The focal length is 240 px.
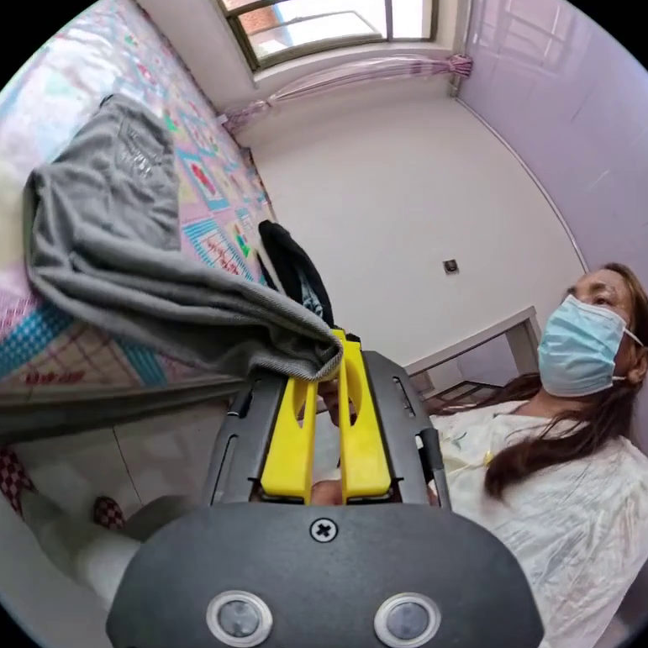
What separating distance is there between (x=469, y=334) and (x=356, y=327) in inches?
27.69

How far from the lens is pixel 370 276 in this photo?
4.663ft

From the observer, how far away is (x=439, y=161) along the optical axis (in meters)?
1.38

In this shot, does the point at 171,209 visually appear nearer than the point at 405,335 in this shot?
Yes

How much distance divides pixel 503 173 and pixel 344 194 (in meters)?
1.26

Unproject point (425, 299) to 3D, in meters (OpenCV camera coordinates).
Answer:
(0.610, -0.156, 1.342)

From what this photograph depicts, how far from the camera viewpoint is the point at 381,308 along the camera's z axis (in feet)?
4.57

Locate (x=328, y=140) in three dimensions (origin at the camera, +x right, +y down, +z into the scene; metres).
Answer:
(0.020, -1.423, 1.532)

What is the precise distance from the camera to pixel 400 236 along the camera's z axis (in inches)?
55.04

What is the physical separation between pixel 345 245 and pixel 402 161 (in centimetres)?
79.1

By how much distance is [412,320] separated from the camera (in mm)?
1349

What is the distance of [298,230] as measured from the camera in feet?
5.10

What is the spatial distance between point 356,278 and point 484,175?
1.29 m

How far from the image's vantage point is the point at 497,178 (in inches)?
51.02

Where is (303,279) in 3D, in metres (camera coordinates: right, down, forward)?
(-0.077, -0.170, 0.890)

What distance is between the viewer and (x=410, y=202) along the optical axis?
1398mm

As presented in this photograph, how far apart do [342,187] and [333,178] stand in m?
0.11

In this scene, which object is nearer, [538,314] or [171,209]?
[171,209]

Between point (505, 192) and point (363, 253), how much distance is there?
121.6 cm

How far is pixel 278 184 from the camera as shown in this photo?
63.00 inches

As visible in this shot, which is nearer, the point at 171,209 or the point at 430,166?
the point at 171,209
